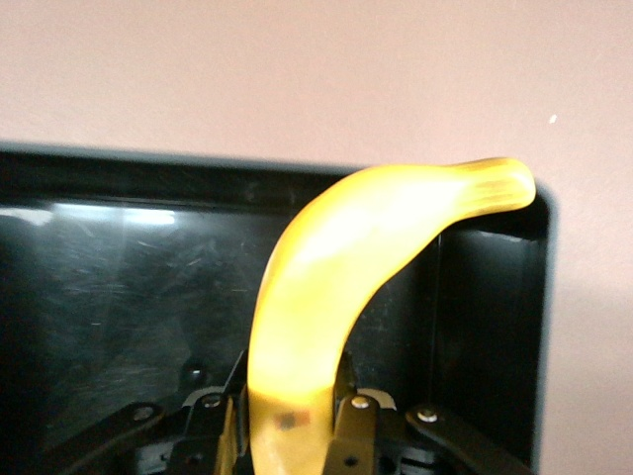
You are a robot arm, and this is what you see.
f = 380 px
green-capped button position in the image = not visible
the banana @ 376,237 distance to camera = 11.4 cm
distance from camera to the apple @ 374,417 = not in this picture
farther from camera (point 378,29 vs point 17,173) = point 378,29
